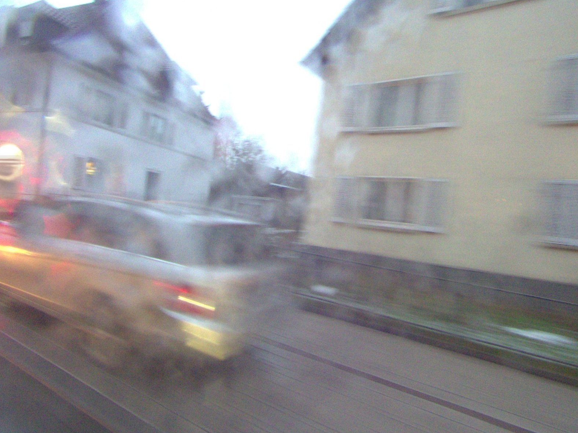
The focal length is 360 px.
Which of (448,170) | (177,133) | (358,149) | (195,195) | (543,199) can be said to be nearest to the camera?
(543,199)

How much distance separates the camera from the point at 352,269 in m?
9.63

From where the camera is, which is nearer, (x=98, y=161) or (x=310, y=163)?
(x=310, y=163)

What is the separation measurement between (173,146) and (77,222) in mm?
21658

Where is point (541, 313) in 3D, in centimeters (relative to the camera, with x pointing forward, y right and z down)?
(685, 501, 184)

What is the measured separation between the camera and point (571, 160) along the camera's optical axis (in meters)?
6.94

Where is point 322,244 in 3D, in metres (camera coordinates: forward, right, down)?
(10.25, 0.97, 0.78)

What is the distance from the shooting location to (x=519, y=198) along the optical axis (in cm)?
742

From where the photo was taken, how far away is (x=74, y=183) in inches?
730

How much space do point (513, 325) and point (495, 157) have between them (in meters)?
3.80

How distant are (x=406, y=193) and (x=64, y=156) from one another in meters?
16.5

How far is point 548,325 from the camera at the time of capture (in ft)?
18.7

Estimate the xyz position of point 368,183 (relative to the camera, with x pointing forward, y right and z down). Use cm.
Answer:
(1006, 224, -89)

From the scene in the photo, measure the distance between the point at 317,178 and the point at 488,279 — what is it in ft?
16.9

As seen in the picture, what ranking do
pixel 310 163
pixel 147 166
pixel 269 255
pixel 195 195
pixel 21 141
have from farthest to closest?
pixel 195 195, pixel 147 166, pixel 21 141, pixel 310 163, pixel 269 255

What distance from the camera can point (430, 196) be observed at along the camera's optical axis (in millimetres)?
8479

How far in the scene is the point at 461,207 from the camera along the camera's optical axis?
809cm

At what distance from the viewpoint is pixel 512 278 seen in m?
7.32

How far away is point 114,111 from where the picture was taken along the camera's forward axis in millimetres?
20370

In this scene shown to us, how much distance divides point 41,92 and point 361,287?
18.0m

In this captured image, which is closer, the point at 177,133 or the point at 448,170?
the point at 448,170

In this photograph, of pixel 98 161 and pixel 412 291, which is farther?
pixel 98 161

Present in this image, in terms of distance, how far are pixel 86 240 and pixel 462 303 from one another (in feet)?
20.5
